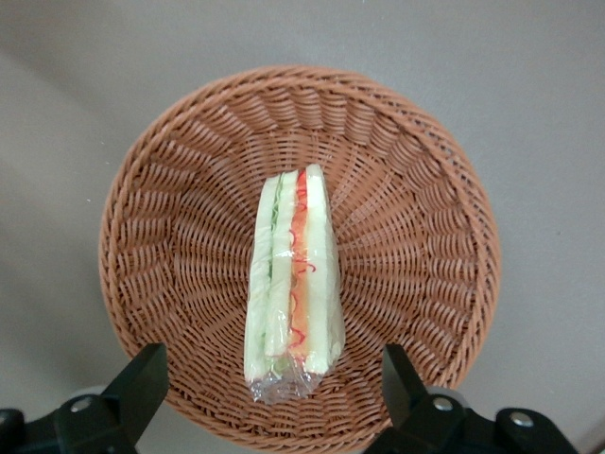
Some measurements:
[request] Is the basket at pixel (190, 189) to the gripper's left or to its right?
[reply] left
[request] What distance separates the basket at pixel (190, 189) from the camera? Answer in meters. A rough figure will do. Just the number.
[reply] 0.31
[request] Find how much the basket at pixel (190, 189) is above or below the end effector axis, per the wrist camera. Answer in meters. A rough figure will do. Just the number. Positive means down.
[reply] -0.06
